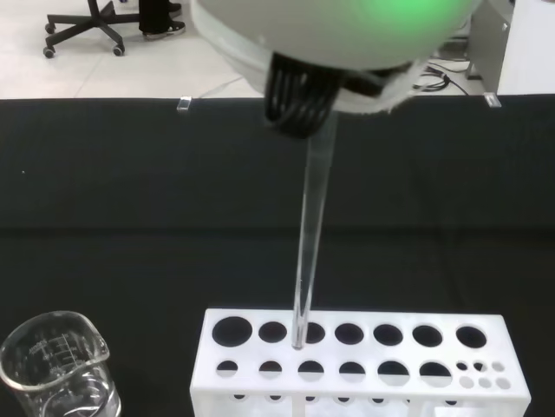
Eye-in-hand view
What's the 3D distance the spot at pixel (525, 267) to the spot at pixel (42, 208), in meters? 0.568
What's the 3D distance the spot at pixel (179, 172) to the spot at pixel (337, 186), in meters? 0.216
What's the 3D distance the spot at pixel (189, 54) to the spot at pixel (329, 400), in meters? 2.851
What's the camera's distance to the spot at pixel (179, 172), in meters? 0.722
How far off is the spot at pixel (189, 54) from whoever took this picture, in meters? 2.990
